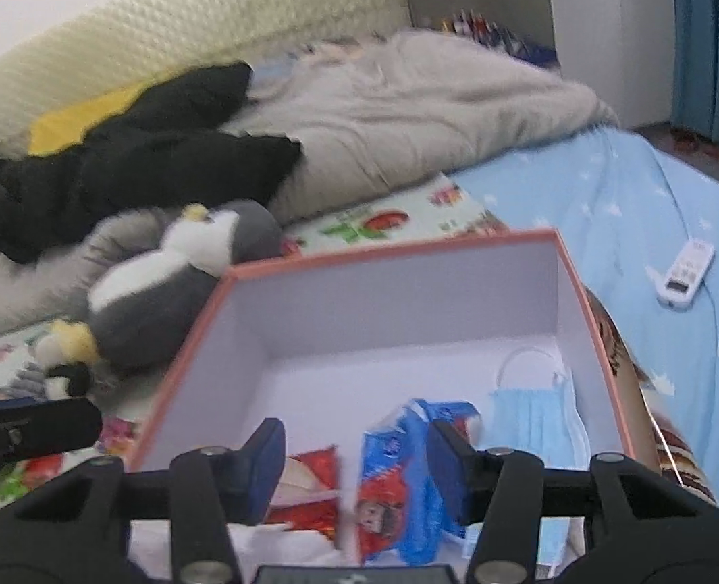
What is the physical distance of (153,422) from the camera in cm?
32.8

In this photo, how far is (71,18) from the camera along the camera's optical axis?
1.51 metres

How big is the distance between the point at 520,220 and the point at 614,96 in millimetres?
1645

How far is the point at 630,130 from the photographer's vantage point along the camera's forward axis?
1.94 m

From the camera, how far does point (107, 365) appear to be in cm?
48.3

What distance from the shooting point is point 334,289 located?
46.0cm

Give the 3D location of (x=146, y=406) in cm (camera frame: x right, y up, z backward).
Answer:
(-23.3, -12.4, -50.4)

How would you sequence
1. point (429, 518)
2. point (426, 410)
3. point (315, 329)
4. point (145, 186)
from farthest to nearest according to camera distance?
1. point (145, 186)
2. point (315, 329)
3. point (426, 410)
4. point (429, 518)

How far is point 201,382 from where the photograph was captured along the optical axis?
39.3cm

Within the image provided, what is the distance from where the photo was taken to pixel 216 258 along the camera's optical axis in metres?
0.57

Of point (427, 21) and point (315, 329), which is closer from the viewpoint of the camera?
point (315, 329)

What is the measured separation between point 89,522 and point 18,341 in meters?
0.78

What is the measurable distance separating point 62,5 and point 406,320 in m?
2.00

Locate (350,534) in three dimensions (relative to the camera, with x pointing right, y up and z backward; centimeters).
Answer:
(-0.7, -17.7, -33.6)

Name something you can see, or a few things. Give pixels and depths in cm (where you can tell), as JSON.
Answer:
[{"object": "white remote", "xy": [685, 271], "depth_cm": 47.3}, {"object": "blue tissue packet", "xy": [402, 481]}, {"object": "blue face mask", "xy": [528, 419], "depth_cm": 37.8}]

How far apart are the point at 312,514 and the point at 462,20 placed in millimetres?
2047

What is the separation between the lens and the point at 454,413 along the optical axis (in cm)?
34.3

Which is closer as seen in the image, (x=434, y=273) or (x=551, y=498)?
(x=551, y=498)
